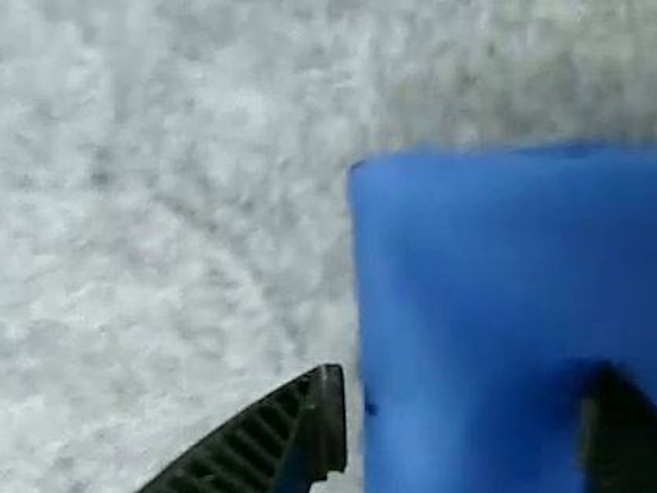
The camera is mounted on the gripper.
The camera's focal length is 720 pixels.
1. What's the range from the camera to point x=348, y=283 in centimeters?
Approximately 13.0 centimetres
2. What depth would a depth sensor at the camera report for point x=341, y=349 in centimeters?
Approximately 13.6 centimetres
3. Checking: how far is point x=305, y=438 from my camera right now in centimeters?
Approximately 11.5 centimetres
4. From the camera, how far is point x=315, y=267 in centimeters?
Approximately 12.9 centimetres
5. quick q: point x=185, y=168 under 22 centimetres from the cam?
Yes
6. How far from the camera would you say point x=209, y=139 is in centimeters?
Approximately 12.0 centimetres
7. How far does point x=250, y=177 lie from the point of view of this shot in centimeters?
Approximately 12.2 centimetres
